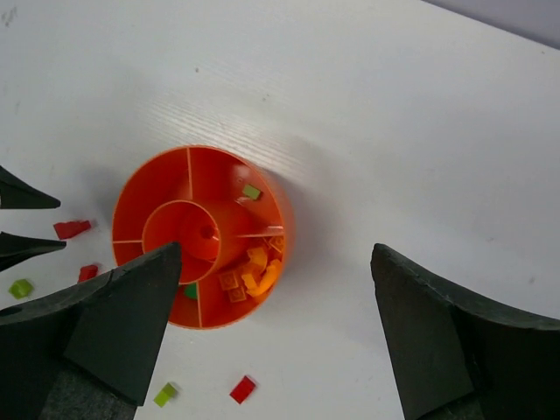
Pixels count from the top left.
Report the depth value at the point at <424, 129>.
335 millimeters.
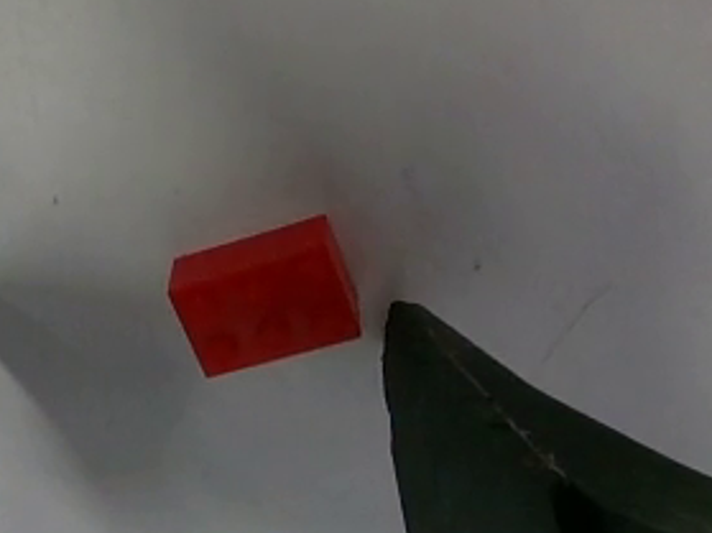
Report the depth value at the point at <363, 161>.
141 millimeters.
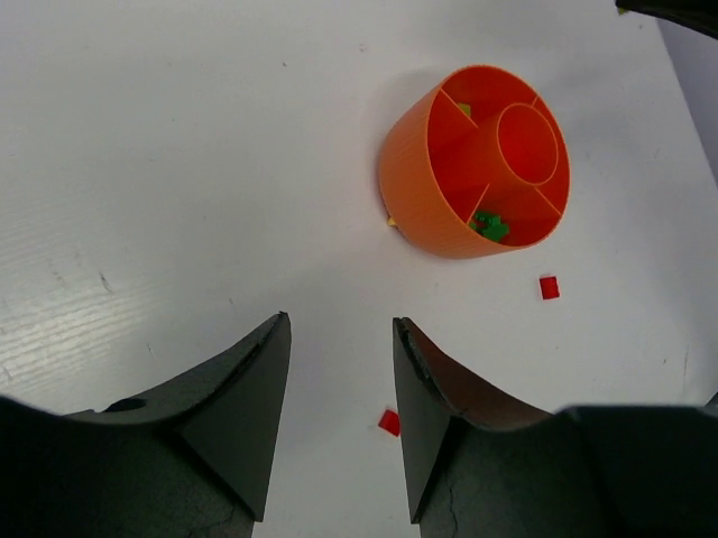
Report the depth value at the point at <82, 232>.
293 millimeters.
